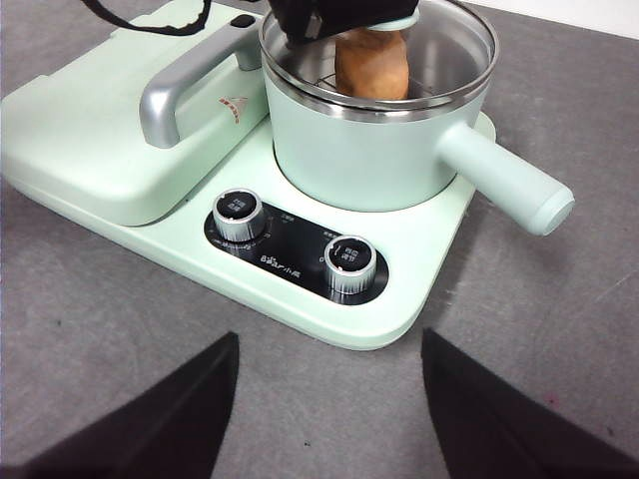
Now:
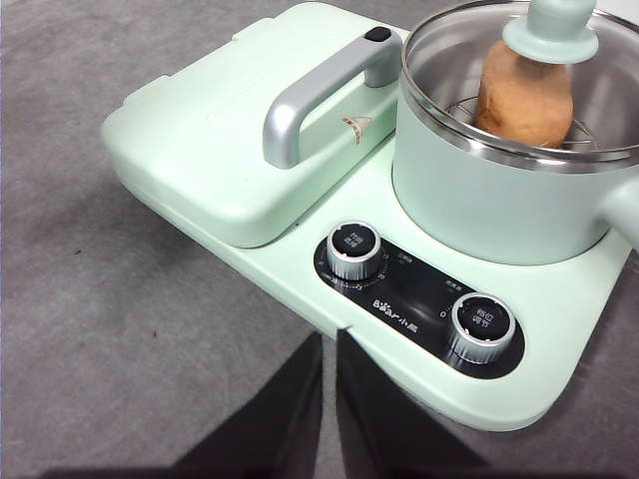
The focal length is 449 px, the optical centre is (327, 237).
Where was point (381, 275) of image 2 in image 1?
[267, 235]
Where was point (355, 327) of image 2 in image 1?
[247, 282]
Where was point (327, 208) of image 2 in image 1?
[215, 182]
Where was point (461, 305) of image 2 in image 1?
[332, 247]
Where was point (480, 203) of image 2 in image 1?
[340, 159]
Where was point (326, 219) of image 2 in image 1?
[214, 191]
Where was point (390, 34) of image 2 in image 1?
[254, 20]
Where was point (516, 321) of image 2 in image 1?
[378, 253]
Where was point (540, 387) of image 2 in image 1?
[402, 305]
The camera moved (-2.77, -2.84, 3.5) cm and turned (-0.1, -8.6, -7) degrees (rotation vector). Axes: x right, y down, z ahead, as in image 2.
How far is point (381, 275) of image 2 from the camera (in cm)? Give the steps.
In image 1: (267, 235)
Lens distortion: small
Without the rotation = (267, 235) rotated by (0.1, 8.6, 7) degrees = (335, 231)
Shift in x = 335 − 381 = -46 px
Pixels from centre = 335 − 327 = 8 px
Depth = (focal length × move right − pixels from centre × move ahead) / shift = (449 × (-2.77) − 8 × 3.5) / (-46) = (-1243.73 − 28) / (-46) = -1271.73 / (-46) = 27.6 cm
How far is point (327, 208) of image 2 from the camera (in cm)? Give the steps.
In image 1: (215, 182)
Lens distortion: small
Without the rotation = (215, 182) rotated by (0.1, 8.6, 7) degrees = (292, 174)
Shift in x = 292 − 327 = -35 px
Pixels from centre = 292 − 327 = -35 px
Depth = (focal length × move right − pixels from centre × move ahead) / shift = (449 × (-2.77) − (-35) × 3.5) / (-35) = (-1243.73 − (-122.5)) / (-35) = -1121.23 / (-35) = 32.0 cm
